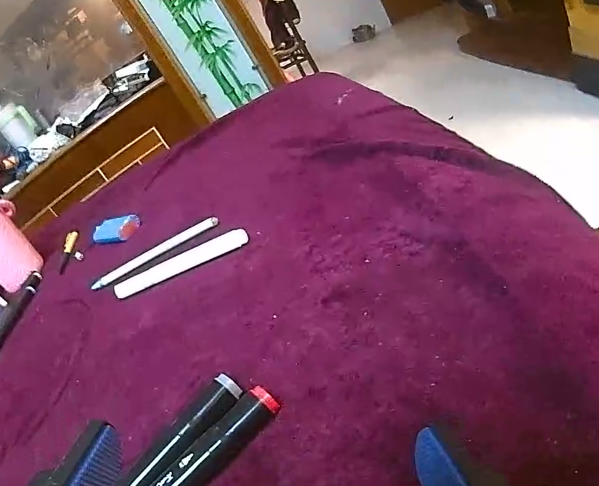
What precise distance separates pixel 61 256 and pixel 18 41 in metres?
1.065

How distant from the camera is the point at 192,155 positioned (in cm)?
60.1

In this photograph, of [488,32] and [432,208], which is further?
[488,32]

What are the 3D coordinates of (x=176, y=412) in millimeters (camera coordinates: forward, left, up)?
(215, 67, -91)

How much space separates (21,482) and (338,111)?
1.472ft

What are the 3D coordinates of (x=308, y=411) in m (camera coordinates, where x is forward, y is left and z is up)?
(0.180, -0.005, -0.074)

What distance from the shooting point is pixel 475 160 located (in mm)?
262

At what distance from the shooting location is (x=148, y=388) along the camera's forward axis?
0.241 m

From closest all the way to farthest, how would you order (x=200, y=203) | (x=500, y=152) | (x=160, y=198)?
(x=200, y=203) → (x=160, y=198) → (x=500, y=152)

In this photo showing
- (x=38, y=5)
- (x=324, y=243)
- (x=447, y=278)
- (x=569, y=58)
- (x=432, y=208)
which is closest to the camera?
(x=447, y=278)

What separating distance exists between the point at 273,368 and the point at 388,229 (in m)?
0.109

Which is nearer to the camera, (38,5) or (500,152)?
(38,5)

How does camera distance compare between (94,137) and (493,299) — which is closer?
(493,299)

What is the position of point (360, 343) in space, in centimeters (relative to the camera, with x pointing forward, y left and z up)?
(19.8, -2.9, -4.7)

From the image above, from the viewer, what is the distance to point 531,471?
11.4 cm

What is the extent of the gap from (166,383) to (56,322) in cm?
22.5

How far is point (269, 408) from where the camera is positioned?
0.590 ft

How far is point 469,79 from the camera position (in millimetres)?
2377

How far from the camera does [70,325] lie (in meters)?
0.368

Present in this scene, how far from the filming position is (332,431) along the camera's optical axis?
0.166 metres

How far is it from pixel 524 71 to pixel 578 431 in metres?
2.645

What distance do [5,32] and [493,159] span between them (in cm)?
148.3

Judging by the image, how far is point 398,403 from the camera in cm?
16.3
